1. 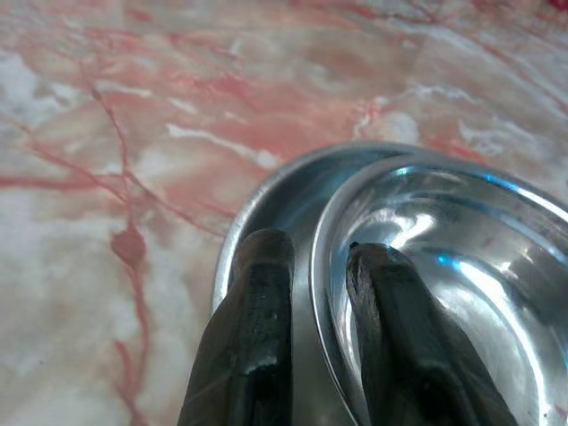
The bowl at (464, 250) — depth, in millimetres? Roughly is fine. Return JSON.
{"estimate_mm": 173}
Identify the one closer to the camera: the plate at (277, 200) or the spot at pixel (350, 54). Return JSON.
{"estimate": "plate at (277, 200)"}
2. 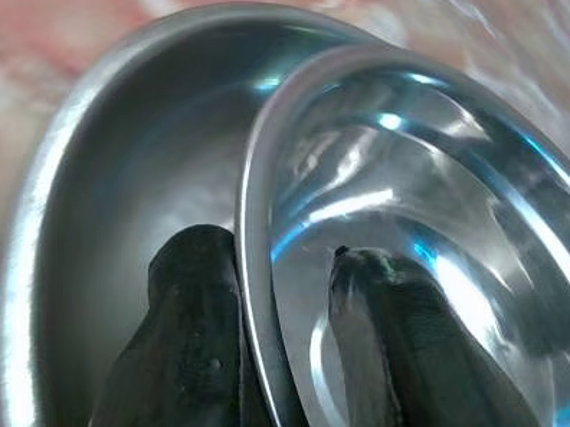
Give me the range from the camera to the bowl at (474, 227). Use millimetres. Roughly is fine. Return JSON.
{"estimate_mm": 185}
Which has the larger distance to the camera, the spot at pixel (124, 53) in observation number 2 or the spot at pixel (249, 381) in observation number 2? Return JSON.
{"estimate": "spot at pixel (124, 53) in observation number 2"}
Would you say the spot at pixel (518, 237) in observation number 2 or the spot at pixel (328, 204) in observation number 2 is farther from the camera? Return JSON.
{"estimate": "spot at pixel (518, 237) in observation number 2"}
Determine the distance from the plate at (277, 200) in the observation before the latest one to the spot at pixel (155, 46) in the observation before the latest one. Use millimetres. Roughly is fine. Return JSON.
{"estimate_mm": 200}
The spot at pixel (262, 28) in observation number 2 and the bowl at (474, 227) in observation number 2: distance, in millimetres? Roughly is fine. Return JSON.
{"estimate_mm": 89}
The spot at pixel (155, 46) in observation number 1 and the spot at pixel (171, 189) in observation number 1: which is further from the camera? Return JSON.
{"estimate": "spot at pixel (155, 46) in observation number 1"}
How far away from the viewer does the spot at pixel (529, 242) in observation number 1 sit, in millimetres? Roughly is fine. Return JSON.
{"estimate_mm": 164}
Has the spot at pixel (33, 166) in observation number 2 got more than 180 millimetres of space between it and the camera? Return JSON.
{"estimate": false}
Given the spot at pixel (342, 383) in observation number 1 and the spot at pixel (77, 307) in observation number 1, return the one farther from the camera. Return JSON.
{"estimate": "spot at pixel (77, 307) in observation number 1"}
